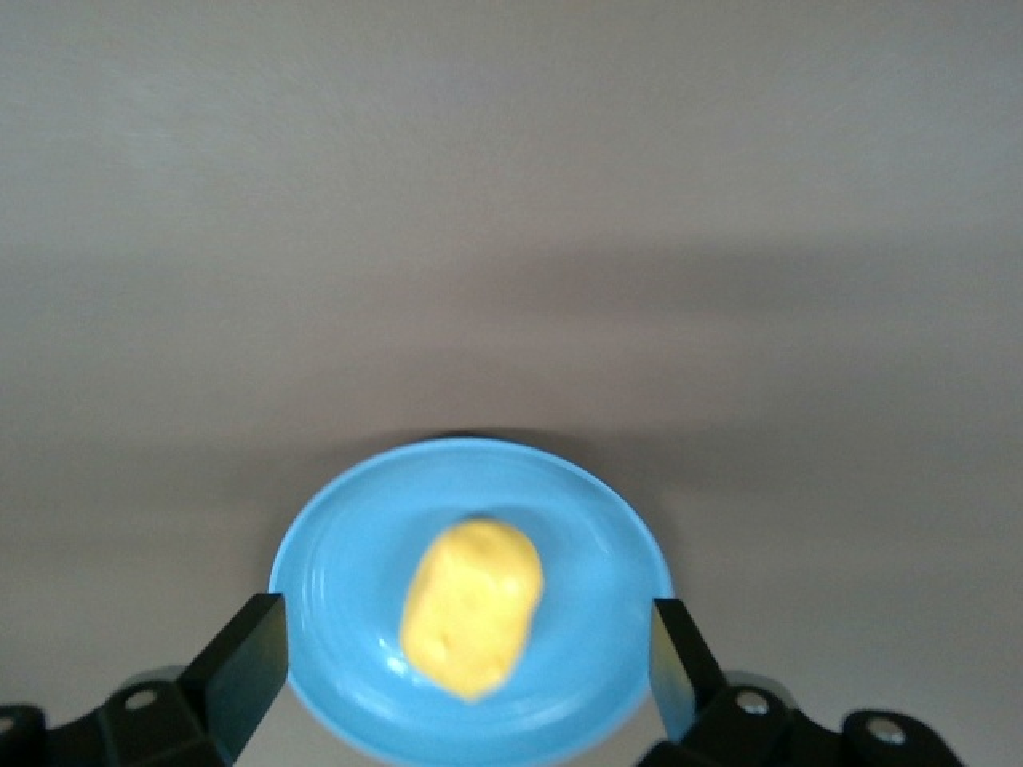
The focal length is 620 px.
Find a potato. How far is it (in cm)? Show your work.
Pixel: (472, 608)
Edge pixels: (444, 687), (499, 522)
Size in the image = sqrt((499 - 444)^2 + (687 - 522)^2) = 174 px
Physical size: about 8.0 cm
Distance = focal length * physical size / size in the image = 620 * 8.0 / 174 = 28.5 cm
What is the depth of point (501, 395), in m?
0.282
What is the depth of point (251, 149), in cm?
24.8
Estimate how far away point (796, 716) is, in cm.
10.3
